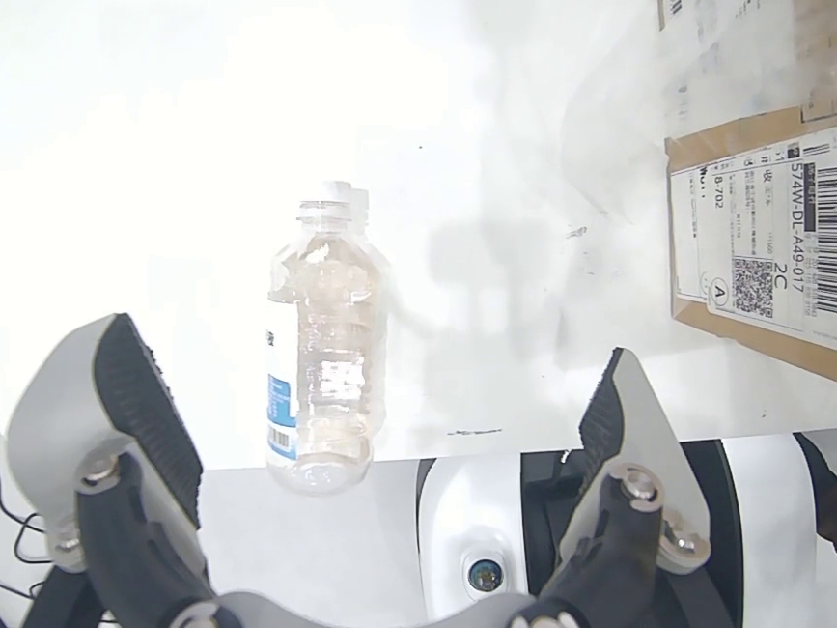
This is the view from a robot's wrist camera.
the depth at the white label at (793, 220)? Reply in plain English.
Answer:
The camera sees the white label at (793, 220) at a depth of 7.3 in.
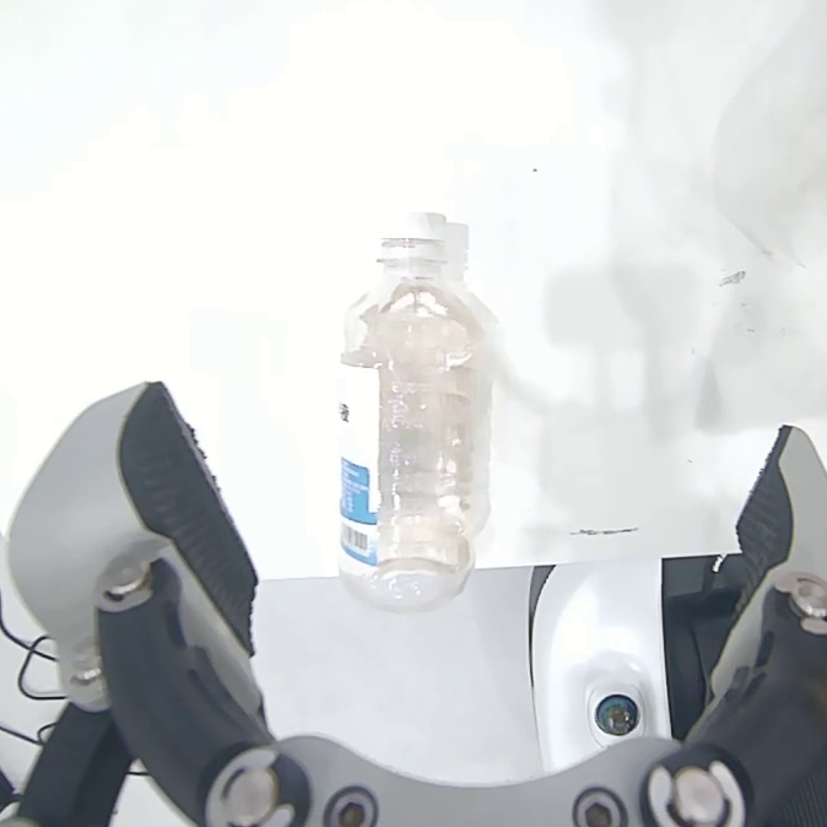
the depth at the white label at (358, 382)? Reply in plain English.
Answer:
The camera sees the white label at (358, 382) at a depth of 10.1 in.
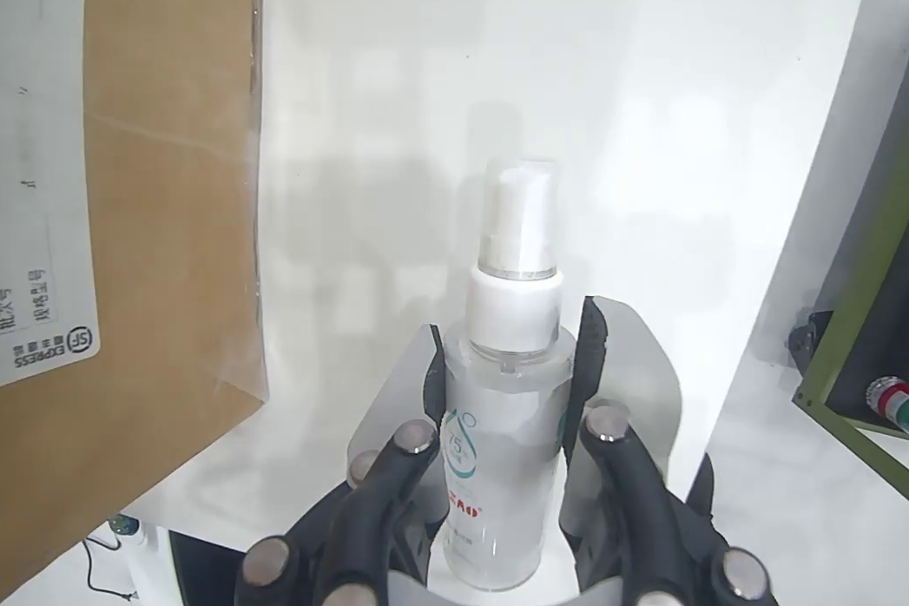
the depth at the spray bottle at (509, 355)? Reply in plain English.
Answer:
The camera sees the spray bottle at (509, 355) at a depth of 4.3 in.
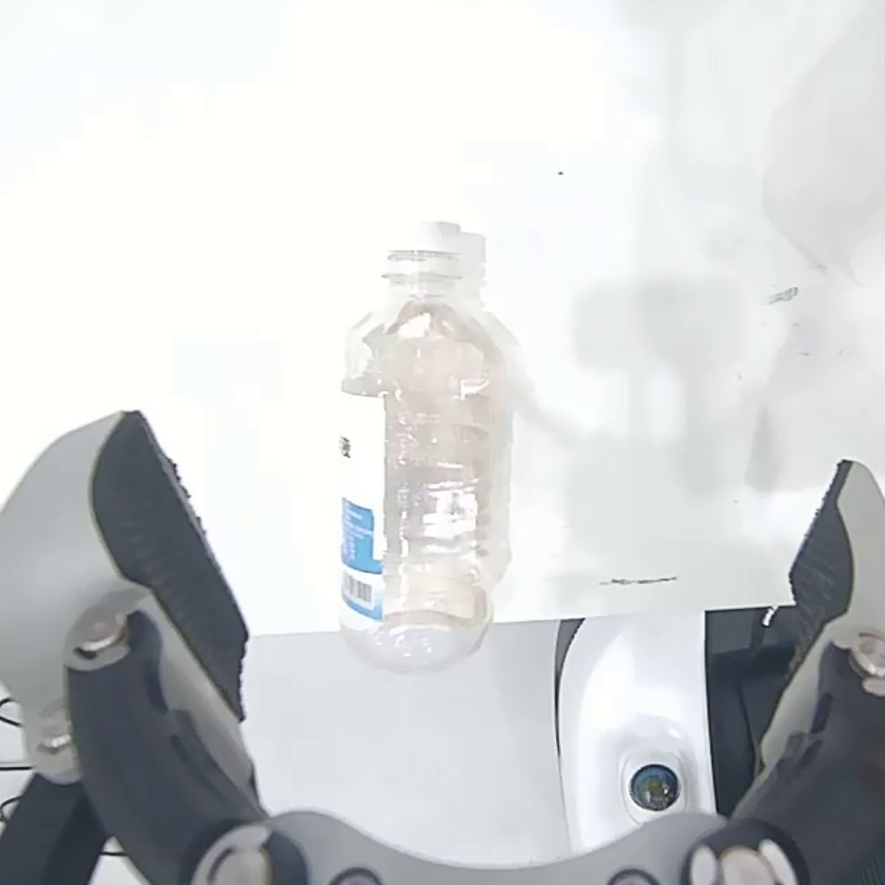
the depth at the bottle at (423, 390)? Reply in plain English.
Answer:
The camera sees the bottle at (423, 390) at a depth of 10.6 in.
